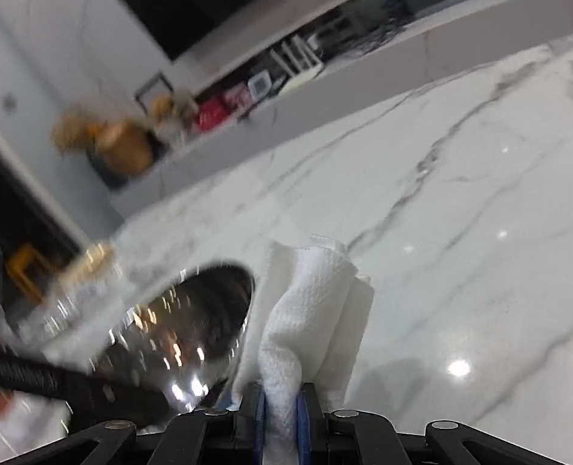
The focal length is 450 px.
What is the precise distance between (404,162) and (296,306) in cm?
33.7

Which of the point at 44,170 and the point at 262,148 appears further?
the point at 44,170

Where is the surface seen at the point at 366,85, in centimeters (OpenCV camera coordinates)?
(26.0, -48.7, 141.9)

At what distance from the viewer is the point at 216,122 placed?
2.079 m

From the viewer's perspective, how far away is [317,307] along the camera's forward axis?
0.443ft

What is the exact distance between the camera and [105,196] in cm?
299.0

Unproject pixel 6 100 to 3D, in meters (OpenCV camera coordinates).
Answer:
(-1.940, -0.988, 2.632)

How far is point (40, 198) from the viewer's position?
274.8 cm

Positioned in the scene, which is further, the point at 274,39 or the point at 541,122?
the point at 274,39

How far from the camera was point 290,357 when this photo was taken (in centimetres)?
12.7

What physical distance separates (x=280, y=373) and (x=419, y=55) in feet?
4.428

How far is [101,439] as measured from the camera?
7.5 cm

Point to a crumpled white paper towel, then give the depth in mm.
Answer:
(313, 302), 135 mm

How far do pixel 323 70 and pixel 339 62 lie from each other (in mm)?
67

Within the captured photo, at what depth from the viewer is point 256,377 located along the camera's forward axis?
0.129m

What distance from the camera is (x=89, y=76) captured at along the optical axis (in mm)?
2553

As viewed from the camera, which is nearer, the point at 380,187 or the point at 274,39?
the point at 380,187

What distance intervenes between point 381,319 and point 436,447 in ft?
0.680
